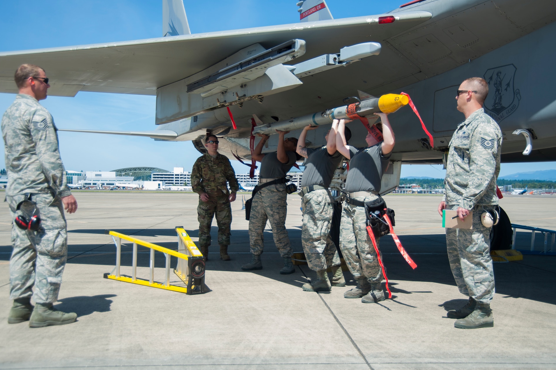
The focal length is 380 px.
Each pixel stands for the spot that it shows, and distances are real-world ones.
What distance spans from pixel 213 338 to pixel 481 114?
2.80 meters

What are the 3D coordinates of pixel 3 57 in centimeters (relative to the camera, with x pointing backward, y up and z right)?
(-482, 159, -342)

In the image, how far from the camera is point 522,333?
302 cm

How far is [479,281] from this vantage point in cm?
311

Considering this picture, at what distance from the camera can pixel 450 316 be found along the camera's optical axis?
339 centimetres

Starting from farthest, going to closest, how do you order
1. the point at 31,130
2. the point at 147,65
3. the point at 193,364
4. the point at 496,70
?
the point at 147,65, the point at 496,70, the point at 31,130, the point at 193,364

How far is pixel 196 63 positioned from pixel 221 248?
2.94 metres

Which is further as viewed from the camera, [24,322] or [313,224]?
[313,224]

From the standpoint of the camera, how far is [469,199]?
9.94 feet

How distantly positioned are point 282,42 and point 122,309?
3.48 meters

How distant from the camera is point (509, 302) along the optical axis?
3.90m

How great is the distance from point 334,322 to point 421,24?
10.7ft

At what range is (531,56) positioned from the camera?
12.0 feet

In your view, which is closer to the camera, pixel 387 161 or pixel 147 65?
pixel 387 161

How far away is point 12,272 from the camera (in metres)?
3.09

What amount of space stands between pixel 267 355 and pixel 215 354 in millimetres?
350

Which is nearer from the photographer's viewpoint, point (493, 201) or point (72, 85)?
point (493, 201)

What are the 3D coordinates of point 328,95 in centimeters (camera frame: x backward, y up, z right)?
(-578, 135, 76)

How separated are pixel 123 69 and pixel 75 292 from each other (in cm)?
325

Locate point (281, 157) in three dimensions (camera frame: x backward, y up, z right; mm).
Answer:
(-5239, 383, 52)

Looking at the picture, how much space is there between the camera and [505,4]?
363 cm

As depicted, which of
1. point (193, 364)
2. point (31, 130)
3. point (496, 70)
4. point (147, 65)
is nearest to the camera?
point (193, 364)

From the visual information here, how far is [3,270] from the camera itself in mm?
5277
